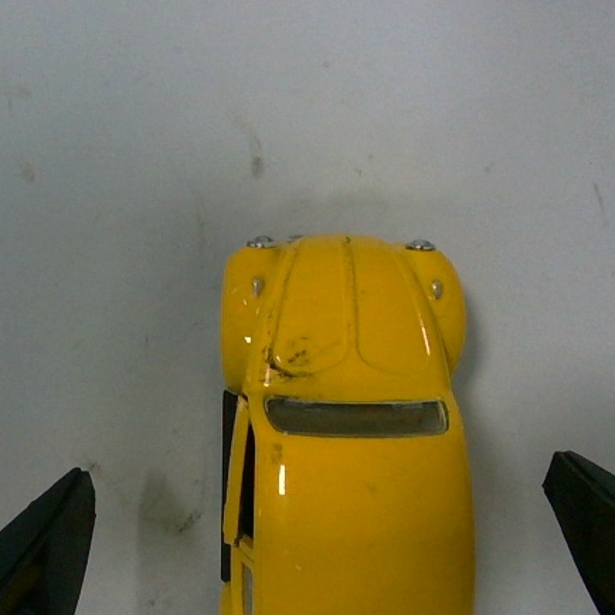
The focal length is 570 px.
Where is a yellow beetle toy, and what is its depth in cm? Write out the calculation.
Location: (353, 483)
Opposite edges: (224, 457), (466, 457)
Size in pixels = 466 - 224 = 242 px
Physical size ≈ 4.0 cm
Depth = focal length * physical size / size in pixels = 570 * 4.0 / 242 = 9.4 cm
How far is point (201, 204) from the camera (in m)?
0.14
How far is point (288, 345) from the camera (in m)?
0.10
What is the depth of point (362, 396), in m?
0.09
